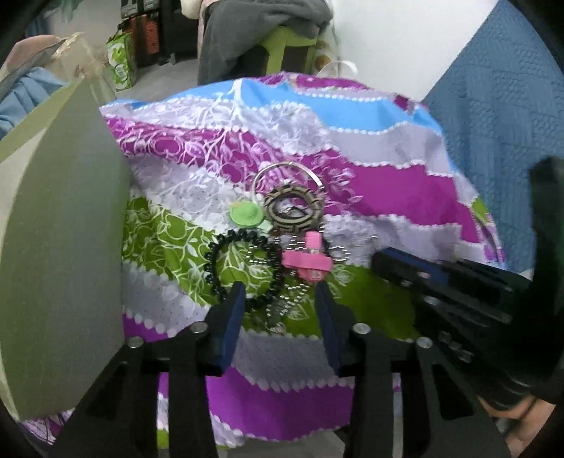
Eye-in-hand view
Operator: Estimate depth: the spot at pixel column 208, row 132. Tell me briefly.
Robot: 174 mm, roughly.
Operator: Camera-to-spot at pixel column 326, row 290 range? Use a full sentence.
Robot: The camera is 108 mm from the spot at pixel column 326, row 290.
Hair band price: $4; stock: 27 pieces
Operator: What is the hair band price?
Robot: The hair band price is $4.
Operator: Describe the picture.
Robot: A black robotic gripper is near a small pile of trinkets, including rings, a chain and a pink item, on a colorful striped cloth.
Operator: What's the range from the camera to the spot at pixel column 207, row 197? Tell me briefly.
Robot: Approximately 154 mm.
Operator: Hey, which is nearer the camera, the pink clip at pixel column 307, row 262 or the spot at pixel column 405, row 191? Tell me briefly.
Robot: The pink clip at pixel column 307, row 262 is closest.
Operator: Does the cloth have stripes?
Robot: Yes, the cloth has stripes in several colors.
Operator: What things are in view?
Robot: There is a striped patterned cloth with a black coiled band, a metal ring, a chain, a pink item and a round green item on it, plus black gripper parts.
